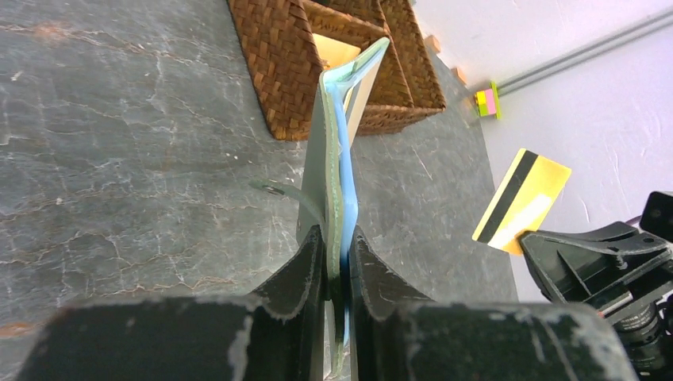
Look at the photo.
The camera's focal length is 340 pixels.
the gold card seen at [536, 176] max extent - 8.4 cm
camera depth of the gold card seen at [536, 176] - 27.9 cm
